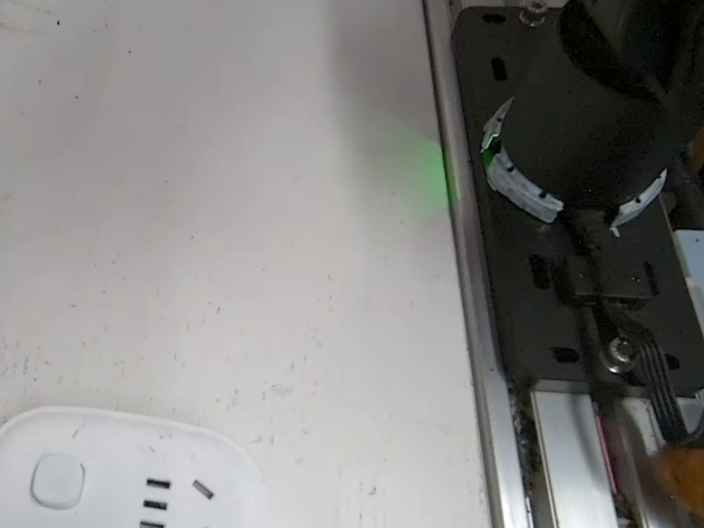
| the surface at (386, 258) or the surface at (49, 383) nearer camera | The surface at (49, 383). |
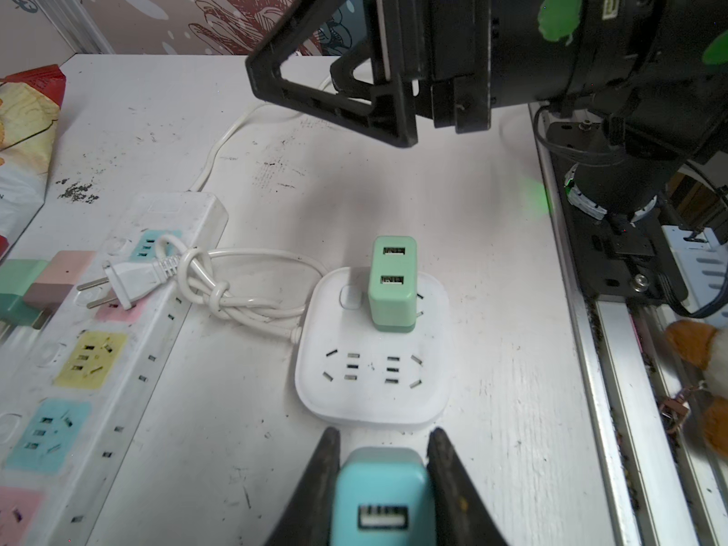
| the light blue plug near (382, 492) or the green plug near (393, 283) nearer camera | The light blue plug. |
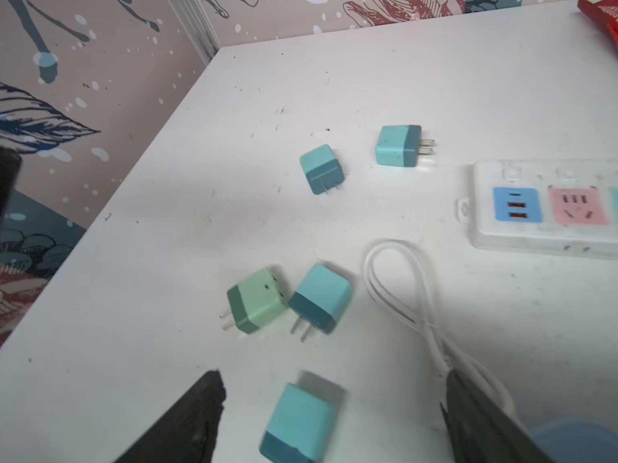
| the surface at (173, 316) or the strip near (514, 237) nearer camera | The strip near (514, 237). |
